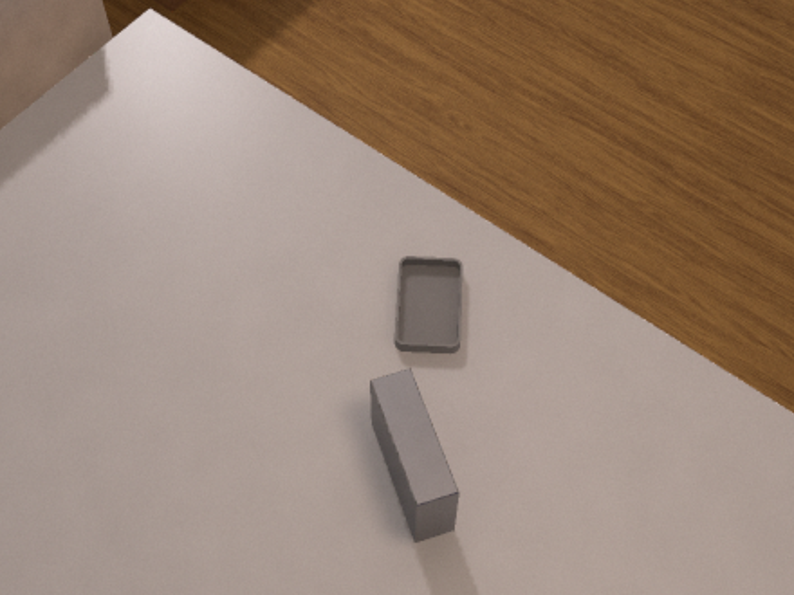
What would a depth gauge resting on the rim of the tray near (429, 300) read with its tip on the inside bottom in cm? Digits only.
0.8

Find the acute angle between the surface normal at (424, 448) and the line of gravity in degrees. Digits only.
0

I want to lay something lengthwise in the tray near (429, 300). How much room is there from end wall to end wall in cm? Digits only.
6.8

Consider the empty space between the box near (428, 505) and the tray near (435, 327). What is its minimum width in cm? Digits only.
4.6

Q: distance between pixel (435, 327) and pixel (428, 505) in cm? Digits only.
16.3

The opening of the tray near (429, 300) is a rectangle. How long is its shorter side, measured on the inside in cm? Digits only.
4.1

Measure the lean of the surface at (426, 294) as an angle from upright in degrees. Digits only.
90

